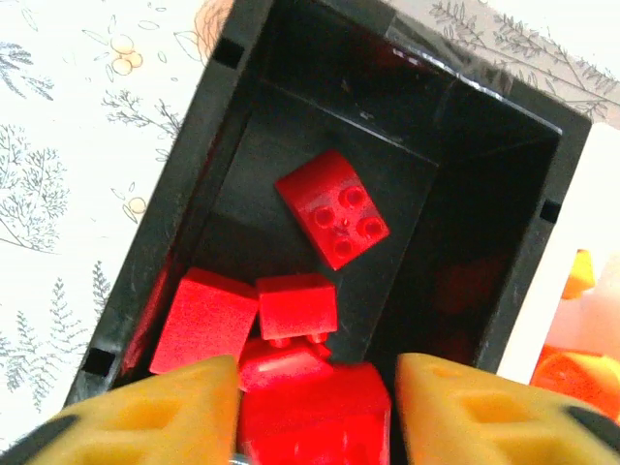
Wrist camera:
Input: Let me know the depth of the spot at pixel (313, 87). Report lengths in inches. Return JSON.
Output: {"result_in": 6.3}
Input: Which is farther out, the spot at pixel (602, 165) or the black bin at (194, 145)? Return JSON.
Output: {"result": "spot at pixel (602, 165)"}
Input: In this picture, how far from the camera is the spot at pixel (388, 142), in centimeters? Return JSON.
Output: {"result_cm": 18.7}
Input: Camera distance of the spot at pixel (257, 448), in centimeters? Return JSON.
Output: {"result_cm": 9.3}
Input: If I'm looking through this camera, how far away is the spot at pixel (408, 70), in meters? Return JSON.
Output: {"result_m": 0.120}
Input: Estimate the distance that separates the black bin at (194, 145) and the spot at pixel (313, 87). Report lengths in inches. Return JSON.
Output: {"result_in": 3.1}
